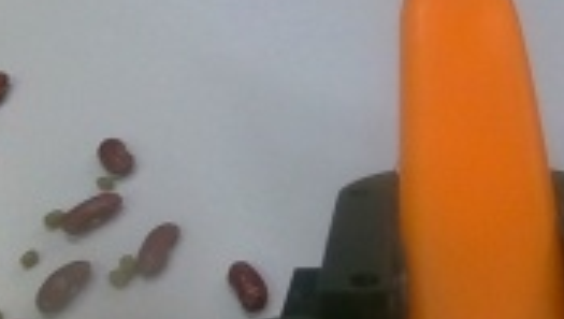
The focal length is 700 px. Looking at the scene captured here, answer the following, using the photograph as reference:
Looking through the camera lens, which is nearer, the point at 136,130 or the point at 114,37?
the point at 136,130

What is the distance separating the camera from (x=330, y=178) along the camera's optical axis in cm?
21.2

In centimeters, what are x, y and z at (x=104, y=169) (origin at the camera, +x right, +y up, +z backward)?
(-5.3, -0.3, -22.6)

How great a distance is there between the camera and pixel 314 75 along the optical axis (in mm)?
245

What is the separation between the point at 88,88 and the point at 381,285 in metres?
0.196

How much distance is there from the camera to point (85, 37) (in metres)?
0.273

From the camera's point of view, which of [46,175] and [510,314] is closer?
[510,314]

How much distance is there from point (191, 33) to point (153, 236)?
0.093 meters

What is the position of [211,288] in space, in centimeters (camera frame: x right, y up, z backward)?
(-1.8, -3.5, -19.1)

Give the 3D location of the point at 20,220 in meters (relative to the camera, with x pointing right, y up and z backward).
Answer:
(-0.074, -0.018, -0.216)

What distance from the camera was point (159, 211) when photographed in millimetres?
212

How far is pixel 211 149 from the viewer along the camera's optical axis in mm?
226

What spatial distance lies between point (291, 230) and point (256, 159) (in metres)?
0.031

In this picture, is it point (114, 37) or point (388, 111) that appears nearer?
point (388, 111)

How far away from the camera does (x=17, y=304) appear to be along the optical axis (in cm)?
19.6

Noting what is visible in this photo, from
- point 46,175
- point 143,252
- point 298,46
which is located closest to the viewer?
point 143,252

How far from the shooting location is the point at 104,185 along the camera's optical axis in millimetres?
221

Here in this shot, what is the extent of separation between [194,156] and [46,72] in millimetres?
71

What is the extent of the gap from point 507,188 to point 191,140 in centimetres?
15.7

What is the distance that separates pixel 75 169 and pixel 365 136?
0.089 metres

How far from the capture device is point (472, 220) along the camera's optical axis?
0.082 metres

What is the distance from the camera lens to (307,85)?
0.242 meters

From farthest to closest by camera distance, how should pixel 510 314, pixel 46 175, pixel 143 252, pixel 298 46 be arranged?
1. pixel 298 46
2. pixel 46 175
3. pixel 143 252
4. pixel 510 314
